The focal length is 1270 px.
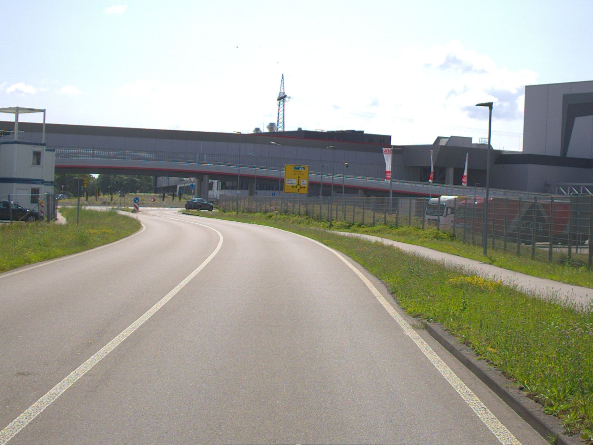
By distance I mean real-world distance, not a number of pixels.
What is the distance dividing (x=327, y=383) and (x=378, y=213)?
6383cm

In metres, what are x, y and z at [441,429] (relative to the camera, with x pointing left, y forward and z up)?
(-1.00, 8.68, -1.41)

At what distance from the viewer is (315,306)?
18606mm

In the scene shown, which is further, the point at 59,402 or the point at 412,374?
the point at 412,374

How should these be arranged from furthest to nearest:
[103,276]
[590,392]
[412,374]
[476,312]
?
[103,276] > [476,312] > [412,374] > [590,392]

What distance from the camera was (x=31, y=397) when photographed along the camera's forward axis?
31.8ft

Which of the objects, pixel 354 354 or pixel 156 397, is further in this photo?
pixel 354 354

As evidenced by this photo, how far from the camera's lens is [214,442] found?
8.06m

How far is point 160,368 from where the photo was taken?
11533 mm

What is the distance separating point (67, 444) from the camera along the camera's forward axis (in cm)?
791

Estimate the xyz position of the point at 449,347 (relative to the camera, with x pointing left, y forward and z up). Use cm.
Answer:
(-163, 1355, -132)

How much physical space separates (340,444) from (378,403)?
1701 millimetres

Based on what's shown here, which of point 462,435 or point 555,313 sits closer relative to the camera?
point 462,435

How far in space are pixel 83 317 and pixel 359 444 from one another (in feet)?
28.6

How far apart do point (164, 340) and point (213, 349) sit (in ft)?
3.10

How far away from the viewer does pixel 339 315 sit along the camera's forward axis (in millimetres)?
17053

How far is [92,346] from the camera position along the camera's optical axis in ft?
43.2

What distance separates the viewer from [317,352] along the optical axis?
12879 mm

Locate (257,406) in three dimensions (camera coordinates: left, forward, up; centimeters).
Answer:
(29, 960, -138)

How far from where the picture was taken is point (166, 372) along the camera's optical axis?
37.5ft

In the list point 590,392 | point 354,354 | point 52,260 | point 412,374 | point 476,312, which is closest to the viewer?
point 590,392

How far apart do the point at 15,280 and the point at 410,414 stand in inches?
589

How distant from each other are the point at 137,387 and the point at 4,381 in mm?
1128
